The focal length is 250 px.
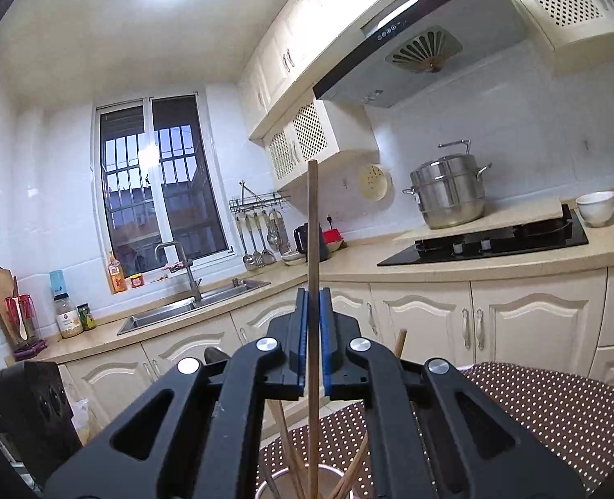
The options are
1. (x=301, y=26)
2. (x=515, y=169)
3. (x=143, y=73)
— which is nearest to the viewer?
(x=515, y=169)

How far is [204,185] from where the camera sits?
1658 millimetres

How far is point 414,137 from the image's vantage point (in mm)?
1141

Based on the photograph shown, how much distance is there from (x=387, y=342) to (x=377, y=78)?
3.604 feet

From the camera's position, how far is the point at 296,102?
1342mm

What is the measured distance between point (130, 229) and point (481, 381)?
1.830m

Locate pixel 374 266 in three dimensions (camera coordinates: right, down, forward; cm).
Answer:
(26.0, 6.9, 96.1)

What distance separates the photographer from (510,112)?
680 millimetres

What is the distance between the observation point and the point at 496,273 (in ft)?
1.644

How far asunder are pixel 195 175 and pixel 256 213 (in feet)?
1.727

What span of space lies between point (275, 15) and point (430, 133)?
1.197 m

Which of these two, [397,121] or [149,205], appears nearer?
[397,121]

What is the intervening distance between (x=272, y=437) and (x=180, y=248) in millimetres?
1173

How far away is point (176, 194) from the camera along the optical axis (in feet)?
5.081

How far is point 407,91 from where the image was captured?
1.022m

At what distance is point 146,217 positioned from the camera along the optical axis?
143.7 centimetres

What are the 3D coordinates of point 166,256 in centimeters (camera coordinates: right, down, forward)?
(-91.7, 6.0, 146.9)

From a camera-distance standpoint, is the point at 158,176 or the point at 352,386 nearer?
the point at 352,386

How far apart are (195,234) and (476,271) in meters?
1.603

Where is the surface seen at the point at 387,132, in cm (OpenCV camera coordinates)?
(45.2, -65.2, 126.8)

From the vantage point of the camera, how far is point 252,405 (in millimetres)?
54

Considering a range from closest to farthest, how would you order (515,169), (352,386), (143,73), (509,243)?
(352,386) → (509,243) → (515,169) → (143,73)

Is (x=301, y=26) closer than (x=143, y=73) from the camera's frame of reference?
Yes
